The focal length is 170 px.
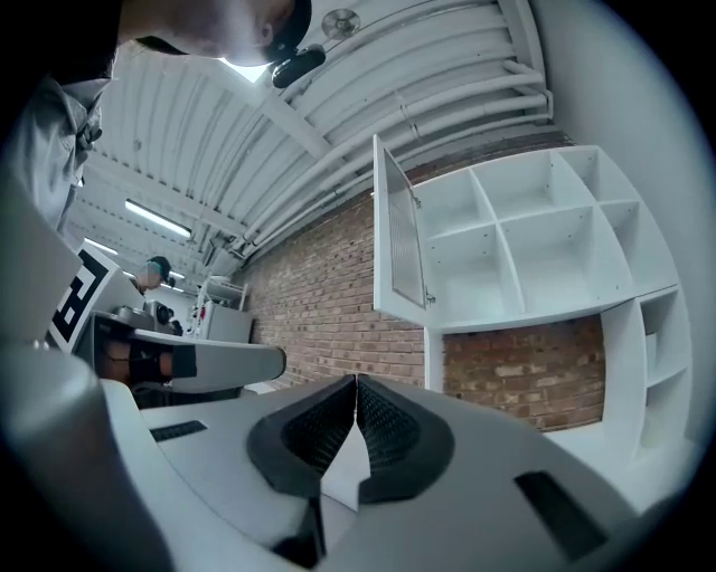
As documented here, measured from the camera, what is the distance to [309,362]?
1.21 meters

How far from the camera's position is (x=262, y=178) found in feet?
5.44

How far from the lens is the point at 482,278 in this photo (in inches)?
25.65

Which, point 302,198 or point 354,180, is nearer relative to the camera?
point 354,180

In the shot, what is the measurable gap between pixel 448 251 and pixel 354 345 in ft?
2.48

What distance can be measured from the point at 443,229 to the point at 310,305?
1137mm

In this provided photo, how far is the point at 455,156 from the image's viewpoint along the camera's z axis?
3.328 ft

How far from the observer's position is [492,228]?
486 millimetres

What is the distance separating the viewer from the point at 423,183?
0.69 metres

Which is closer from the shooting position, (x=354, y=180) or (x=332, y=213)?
(x=354, y=180)

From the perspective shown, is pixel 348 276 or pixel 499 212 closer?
pixel 499 212

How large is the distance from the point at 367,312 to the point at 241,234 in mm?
2645

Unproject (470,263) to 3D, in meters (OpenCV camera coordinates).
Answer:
(0.528, -0.118, 0.701)

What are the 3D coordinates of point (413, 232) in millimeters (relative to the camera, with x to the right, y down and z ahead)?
(189, -188, 540)

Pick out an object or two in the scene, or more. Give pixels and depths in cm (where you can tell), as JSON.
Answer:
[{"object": "cabinet door", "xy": [397, 235], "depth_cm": 42.0}, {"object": "white shelves", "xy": [538, 246]}]

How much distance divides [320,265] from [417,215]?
40.37 inches

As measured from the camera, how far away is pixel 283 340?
4.876 feet

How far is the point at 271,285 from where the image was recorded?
6.521 feet
